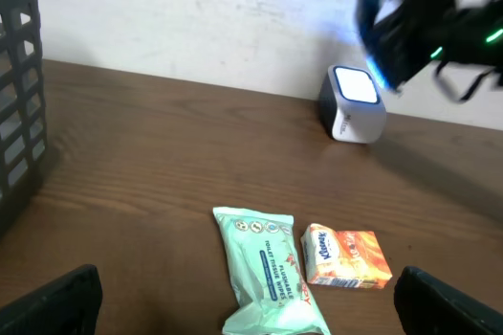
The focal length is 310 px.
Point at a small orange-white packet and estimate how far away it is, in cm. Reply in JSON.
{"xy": [344, 258], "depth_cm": 27.7}
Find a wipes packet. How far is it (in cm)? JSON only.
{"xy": [278, 312], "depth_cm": 23.0}
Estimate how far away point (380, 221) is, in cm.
37.3
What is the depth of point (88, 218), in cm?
29.6
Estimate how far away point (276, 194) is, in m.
0.38
